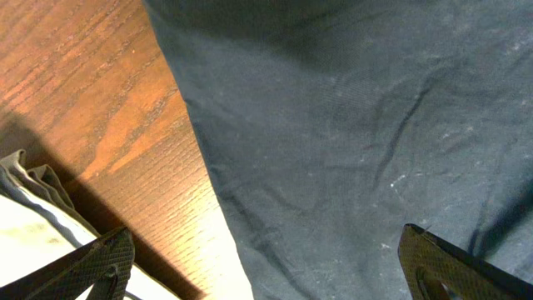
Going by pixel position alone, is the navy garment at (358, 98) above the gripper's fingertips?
yes

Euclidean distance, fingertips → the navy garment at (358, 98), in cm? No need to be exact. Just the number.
12

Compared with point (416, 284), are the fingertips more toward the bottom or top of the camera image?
top

